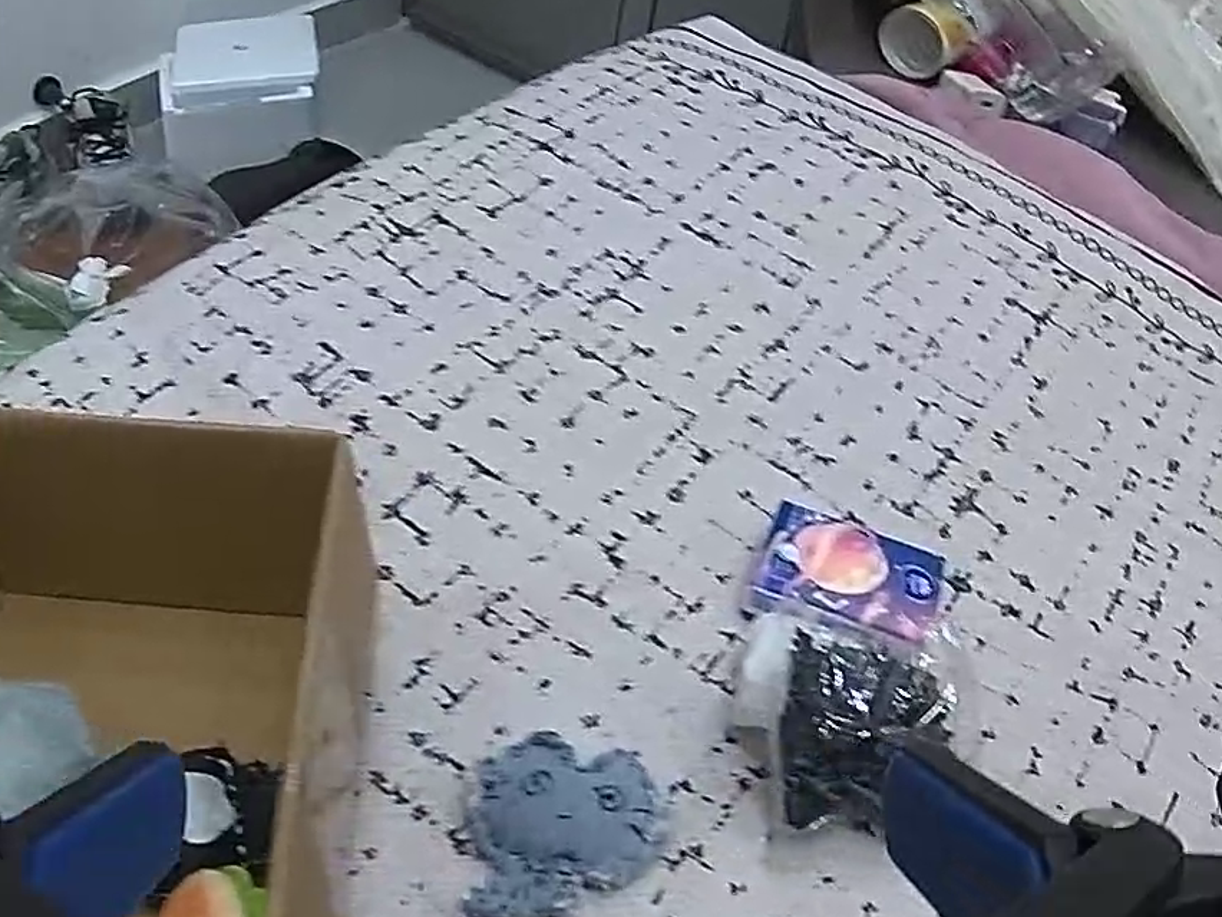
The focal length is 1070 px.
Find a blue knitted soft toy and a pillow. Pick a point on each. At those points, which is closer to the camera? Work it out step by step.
Blue knitted soft toy: at (561, 823), depth: about 31.7 cm
Pillow: at (1105, 195), depth: about 64.4 cm
Comparison: 31.7 < 64.4
Answer: blue knitted soft toy
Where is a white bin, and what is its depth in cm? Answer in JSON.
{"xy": [243, 76], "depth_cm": 124.5}
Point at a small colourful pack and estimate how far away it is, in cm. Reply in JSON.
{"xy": [848, 571], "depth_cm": 38.3}
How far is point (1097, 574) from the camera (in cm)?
41.7
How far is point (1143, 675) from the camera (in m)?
0.374
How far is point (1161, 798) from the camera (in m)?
0.335
